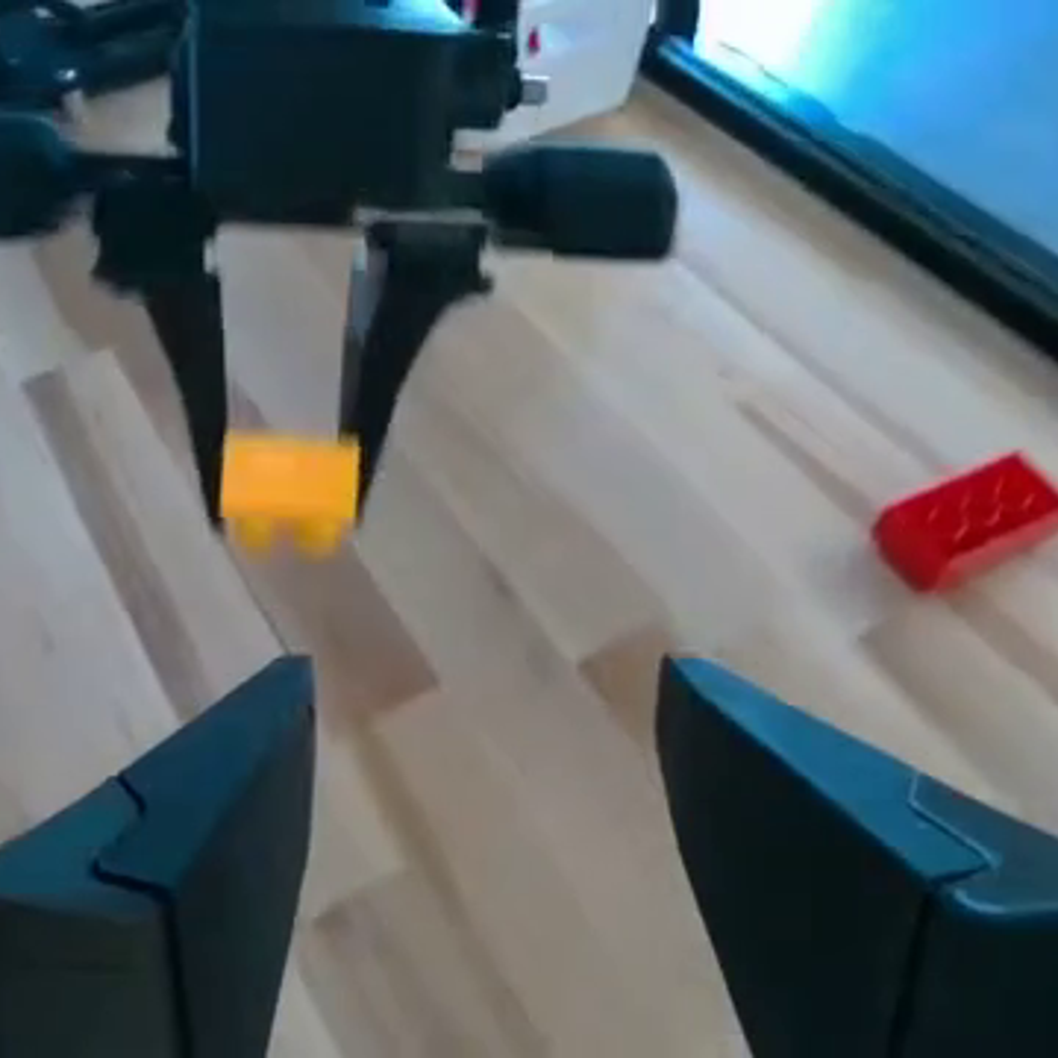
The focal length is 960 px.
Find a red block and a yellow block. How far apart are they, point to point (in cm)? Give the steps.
Red block: pixel (997, 509), depth ≈ 35.7 cm
Yellow block: pixel (292, 474), depth ≈ 25.4 cm
Difference across the image ≈ 25.4 cm
Depth difference = 35.7 - 25.4 = 10.3 cm
Total distance = √(difference across the image² + depth difference²) = √(25.4² + 10.3²) = 27.4 cm
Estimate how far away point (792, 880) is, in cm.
7.5
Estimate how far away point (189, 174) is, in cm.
23.3
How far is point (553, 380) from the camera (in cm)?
43.6
